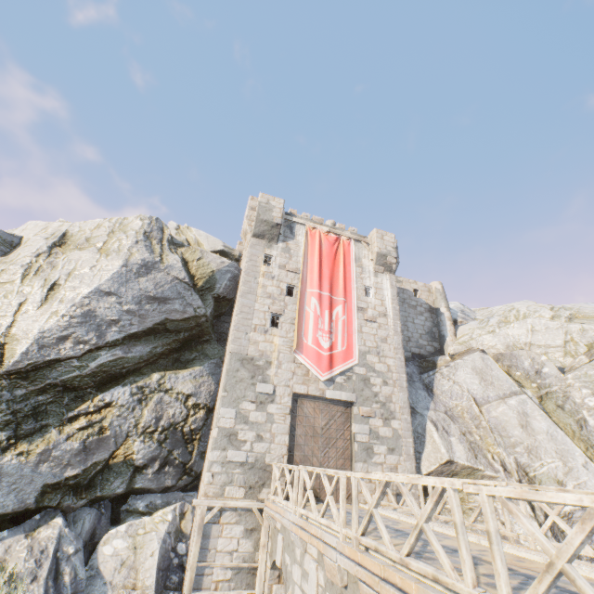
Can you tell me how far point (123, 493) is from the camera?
11.2 meters

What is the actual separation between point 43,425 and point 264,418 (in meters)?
7.52

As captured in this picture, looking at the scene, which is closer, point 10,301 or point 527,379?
point 10,301

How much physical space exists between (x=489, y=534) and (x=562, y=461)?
597 inches

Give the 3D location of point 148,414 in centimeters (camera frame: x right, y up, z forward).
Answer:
(-589, -464, 1174)

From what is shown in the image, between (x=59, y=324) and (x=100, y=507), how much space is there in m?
6.71

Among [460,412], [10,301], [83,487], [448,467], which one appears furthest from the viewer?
[460,412]

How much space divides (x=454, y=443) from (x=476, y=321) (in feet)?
36.0

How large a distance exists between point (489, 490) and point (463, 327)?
20937 millimetres

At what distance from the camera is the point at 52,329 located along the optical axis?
1056cm

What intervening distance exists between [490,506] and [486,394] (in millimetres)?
16026

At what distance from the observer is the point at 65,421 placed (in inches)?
398

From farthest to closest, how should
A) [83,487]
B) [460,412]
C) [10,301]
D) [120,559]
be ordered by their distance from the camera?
[460,412], [10,301], [83,487], [120,559]

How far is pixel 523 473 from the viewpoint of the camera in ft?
43.9

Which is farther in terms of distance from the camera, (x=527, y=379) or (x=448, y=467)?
(x=527, y=379)

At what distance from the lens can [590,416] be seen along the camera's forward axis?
1519cm

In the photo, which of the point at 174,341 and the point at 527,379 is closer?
the point at 174,341

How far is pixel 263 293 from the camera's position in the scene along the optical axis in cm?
1476

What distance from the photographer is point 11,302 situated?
11.5 metres

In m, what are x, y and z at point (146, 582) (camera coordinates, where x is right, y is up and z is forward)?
(-4.64, -8.78, 9.13)

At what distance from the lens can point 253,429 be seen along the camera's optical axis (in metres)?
11.9

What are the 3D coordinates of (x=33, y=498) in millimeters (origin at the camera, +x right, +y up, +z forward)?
(-8015, -6149, 9047)

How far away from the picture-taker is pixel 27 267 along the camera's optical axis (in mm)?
12867
